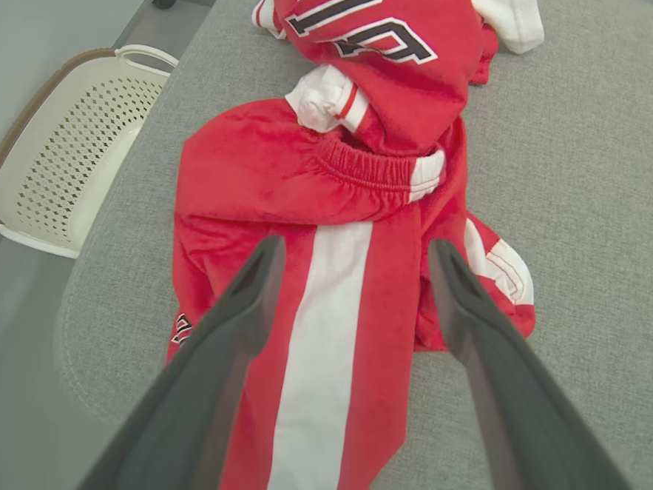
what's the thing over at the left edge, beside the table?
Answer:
it's a basket with lots of small holes in it.
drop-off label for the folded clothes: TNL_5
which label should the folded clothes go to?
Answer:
the folded clothes should go to TNL_5.
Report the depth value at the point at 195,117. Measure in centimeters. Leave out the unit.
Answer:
27
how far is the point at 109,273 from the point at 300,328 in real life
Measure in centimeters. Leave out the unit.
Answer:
14
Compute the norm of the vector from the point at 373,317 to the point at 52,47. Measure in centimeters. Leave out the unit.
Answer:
60
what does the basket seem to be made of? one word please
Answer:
plastic
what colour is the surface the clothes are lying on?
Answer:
grey
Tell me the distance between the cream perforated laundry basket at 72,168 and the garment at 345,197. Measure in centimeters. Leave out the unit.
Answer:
54
